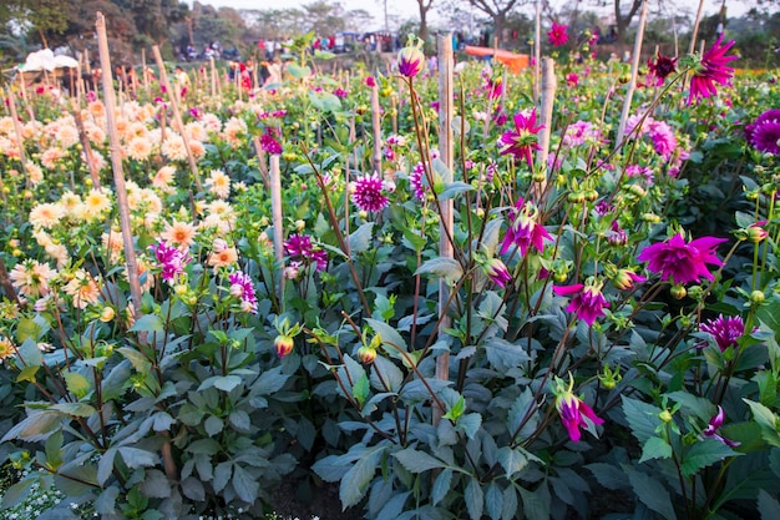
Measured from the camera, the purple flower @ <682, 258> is 1.17 metres away.
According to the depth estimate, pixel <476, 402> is 1.51 metres from the camera.
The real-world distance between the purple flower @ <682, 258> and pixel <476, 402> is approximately 0.55 metres.
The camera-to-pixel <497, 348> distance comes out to 1.37 metres.
